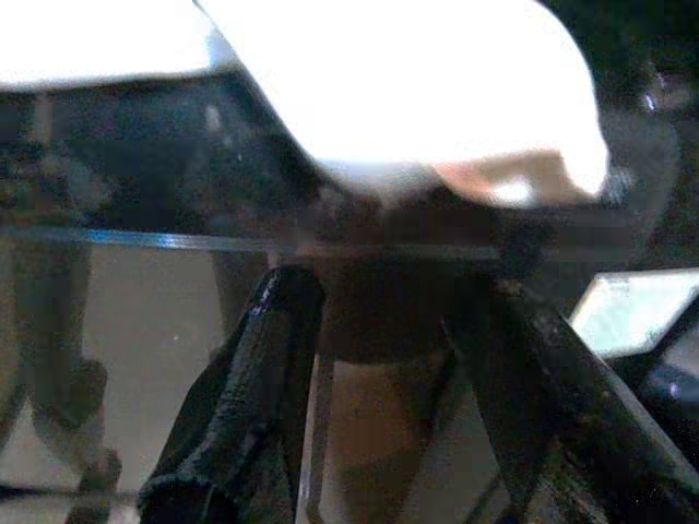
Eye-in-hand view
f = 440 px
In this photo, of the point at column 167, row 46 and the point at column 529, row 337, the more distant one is the point at column 167, row 46.
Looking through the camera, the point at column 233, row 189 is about 117 mm away.
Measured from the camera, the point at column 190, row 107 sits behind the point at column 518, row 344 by 36 mm.
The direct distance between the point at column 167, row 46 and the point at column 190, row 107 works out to 14 mm.
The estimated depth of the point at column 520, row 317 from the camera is 74 mm.
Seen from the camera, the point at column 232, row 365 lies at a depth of 64 mm.
